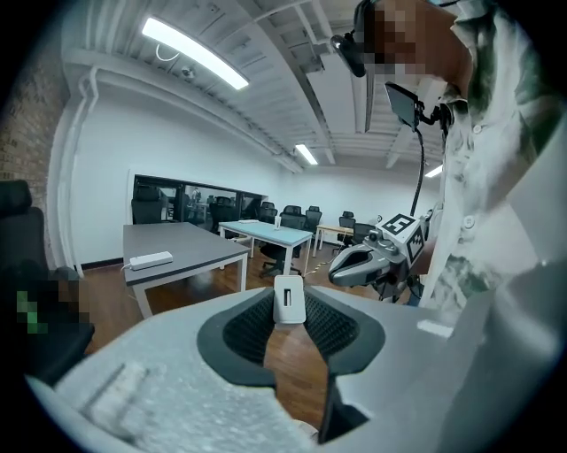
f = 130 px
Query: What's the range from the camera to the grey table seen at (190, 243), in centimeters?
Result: 84.8 cm
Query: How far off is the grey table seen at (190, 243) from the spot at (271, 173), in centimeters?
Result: 349.6 cm
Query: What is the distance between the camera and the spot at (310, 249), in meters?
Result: 3.304 m
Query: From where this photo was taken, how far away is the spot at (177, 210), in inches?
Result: 80.3 in
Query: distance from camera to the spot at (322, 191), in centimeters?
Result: 382.7 cm
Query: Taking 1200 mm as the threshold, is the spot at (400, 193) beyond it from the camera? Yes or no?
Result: yes
